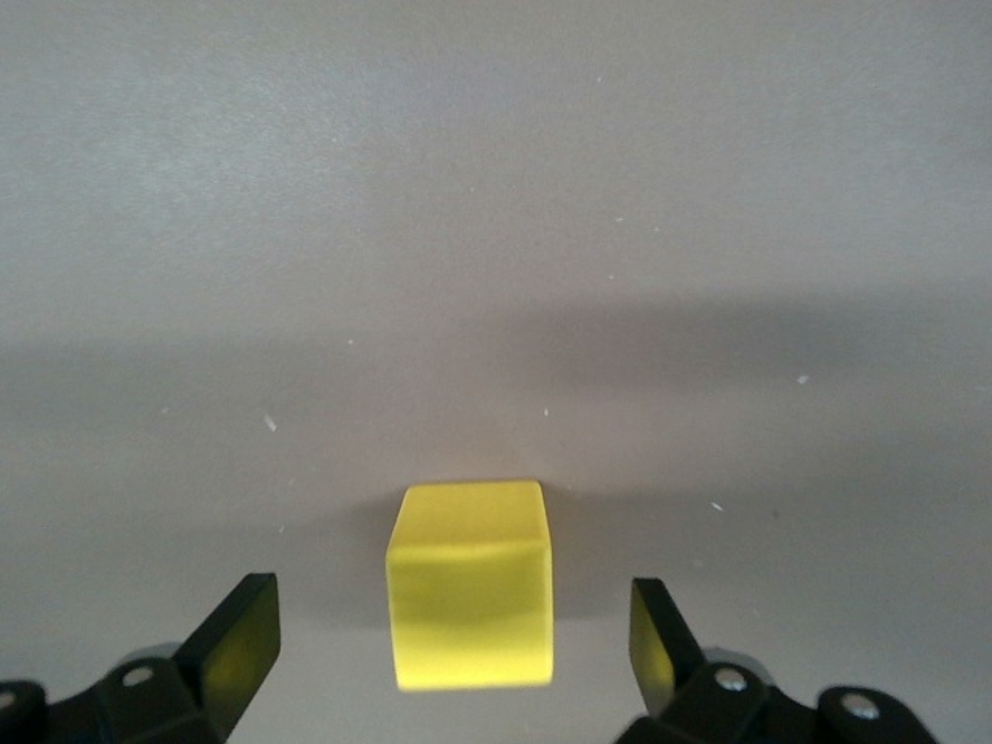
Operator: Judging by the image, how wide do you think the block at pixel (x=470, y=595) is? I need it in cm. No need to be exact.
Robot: Approx. 5 centimeters
